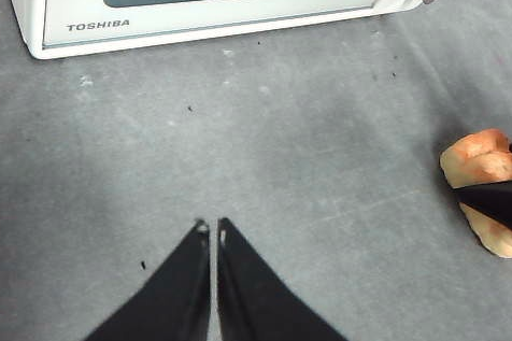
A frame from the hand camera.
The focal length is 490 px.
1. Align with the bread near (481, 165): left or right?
Going by the photo, right.
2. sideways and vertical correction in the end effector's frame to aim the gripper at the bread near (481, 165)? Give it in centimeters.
Go 21.7 cm to the right and 10.5 cm down.
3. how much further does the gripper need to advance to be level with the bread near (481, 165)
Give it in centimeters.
24.6 cm.
